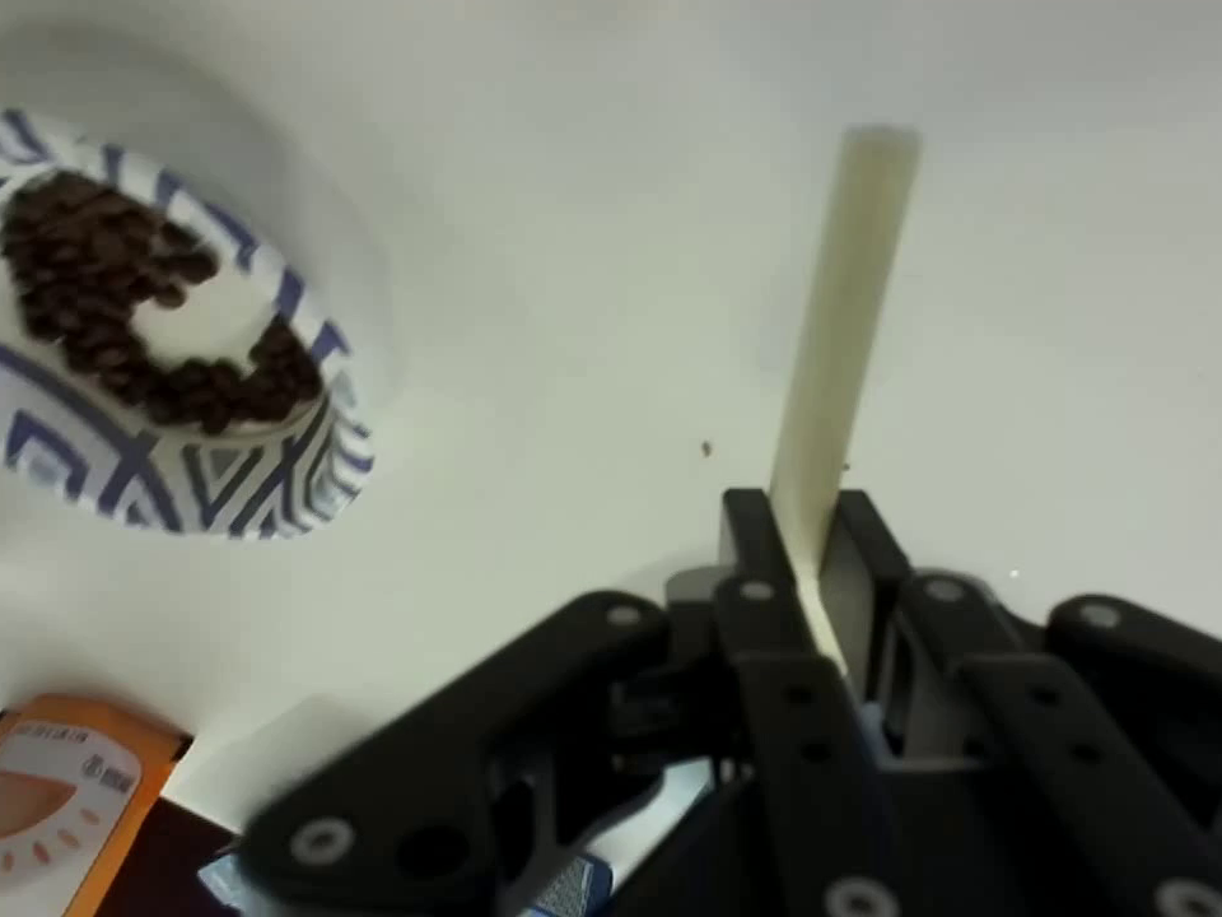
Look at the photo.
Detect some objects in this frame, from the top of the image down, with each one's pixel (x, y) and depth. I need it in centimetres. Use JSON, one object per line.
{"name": "coffee bean", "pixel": [107, 247], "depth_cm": 26.8}
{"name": "coffee bean", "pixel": [197, 266], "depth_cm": 27.1}
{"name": "coffee bean", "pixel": [93, 306], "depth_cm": 28.3}
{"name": "coffee bean", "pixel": [224, 376], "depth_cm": 30.0}
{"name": "coffee bean", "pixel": [162, 408], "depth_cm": 30.9}

